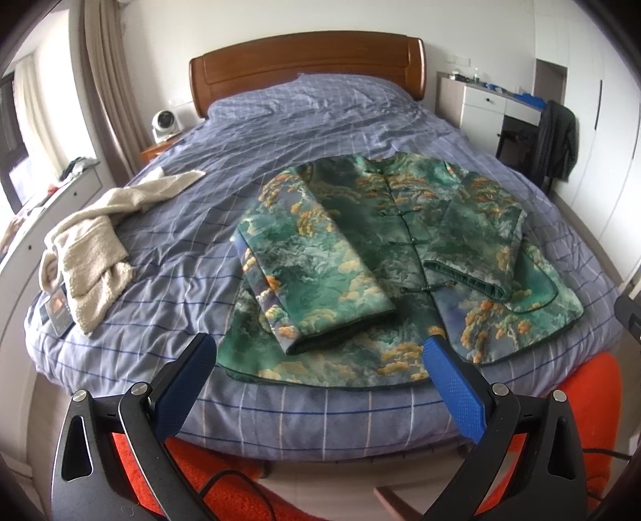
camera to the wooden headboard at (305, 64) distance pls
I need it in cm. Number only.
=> 137.8
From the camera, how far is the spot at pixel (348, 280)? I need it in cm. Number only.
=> 32.3
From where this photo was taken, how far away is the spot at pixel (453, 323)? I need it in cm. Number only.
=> 27.7
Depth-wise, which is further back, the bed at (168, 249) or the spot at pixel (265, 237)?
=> bed at (168, 249)
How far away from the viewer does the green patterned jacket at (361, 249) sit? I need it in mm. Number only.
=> 390
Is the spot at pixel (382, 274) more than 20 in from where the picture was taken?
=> No
